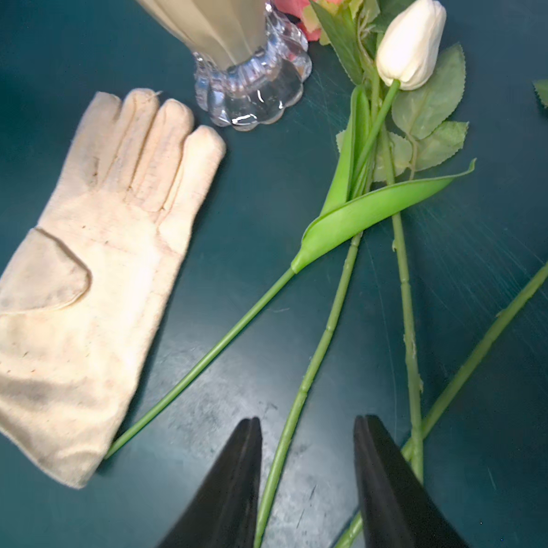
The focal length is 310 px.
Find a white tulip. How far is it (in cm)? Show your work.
Position in the image: (410, 42)
Edge pixels: (383, 36), (438, 49)
Apparent size = √((438 − 383)² + (49 − 36)²) = 57 px
Actual size ≈ 3.3 cm
Distance from the camera = focal length × actual size ÷ apparent size = 310 × 3.3 ÷ 57 = 17.9 cm
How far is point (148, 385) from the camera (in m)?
0.21
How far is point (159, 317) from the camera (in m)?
0.21
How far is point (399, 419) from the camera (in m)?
0.17
